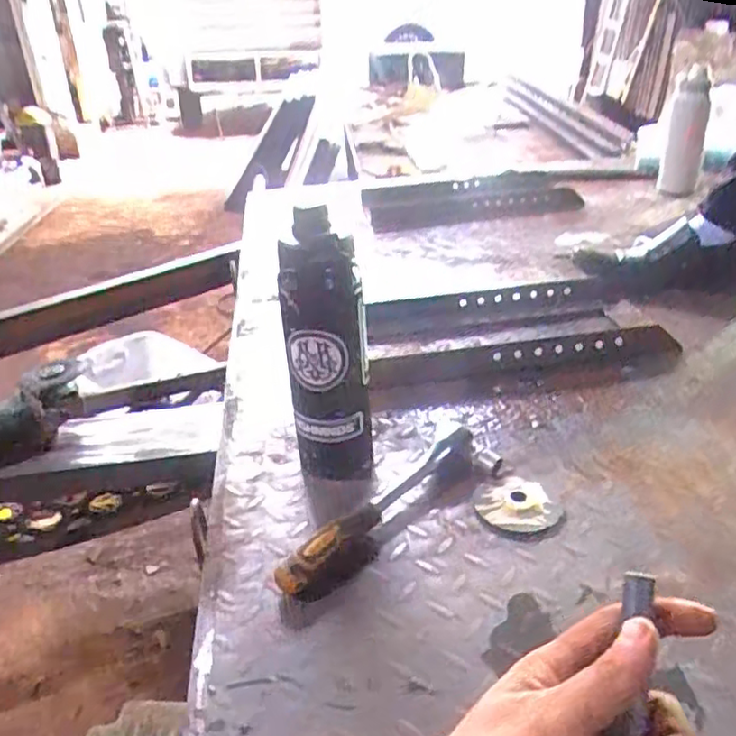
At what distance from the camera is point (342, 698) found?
1.454 feet

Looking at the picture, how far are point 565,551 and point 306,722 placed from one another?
251 mm

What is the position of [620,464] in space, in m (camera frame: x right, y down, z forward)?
(0.249, 0.096, 0.646)

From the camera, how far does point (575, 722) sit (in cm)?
26.6

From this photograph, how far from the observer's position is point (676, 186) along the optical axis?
1509 mm

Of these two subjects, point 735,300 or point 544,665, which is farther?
point 735,300

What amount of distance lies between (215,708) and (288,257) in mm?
335

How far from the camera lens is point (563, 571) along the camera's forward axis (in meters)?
0.53

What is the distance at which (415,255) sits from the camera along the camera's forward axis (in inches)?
48.62

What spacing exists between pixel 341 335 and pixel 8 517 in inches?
48.19

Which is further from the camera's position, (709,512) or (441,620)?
(709,512)

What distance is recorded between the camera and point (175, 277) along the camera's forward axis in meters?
1.41

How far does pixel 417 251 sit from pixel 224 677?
0.92m

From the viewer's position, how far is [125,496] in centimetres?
149.9

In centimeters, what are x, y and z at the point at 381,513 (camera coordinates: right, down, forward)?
(1.2, 13.0, 58.4)

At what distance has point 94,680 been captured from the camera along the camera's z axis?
1663mm

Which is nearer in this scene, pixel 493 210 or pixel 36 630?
pixel 493 210

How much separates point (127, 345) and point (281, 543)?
139.3 cm

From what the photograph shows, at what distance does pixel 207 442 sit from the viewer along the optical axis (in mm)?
870

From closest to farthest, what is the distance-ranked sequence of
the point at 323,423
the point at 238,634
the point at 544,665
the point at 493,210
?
the point at 544,665 < the point at 238,634 < the point at 323,423 < the point at 493,210

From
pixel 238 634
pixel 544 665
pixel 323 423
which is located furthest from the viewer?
pixel 323 423

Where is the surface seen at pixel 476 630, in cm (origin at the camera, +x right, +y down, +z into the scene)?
(8.1, 19.6, 48.9)

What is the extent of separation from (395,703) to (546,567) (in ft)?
0.56
